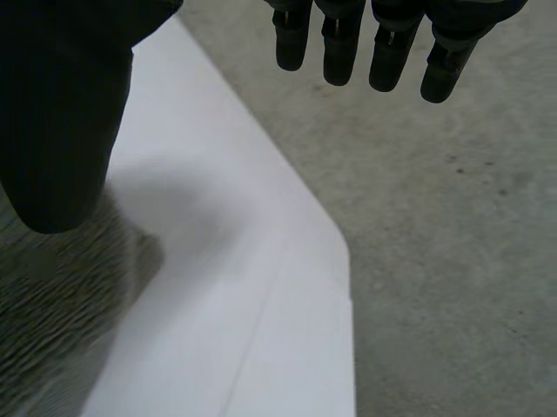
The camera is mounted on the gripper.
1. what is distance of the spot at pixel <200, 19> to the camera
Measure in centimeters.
51.6 cm.
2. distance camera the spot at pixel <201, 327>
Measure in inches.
I'd estimate 7.7 in.
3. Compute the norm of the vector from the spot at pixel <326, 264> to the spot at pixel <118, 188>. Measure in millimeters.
Roughly 278 mm in a straight line.
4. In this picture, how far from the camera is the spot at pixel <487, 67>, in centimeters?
Depth: 46.4 cm.
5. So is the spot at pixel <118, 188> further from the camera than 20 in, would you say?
No
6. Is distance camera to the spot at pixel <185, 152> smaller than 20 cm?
No
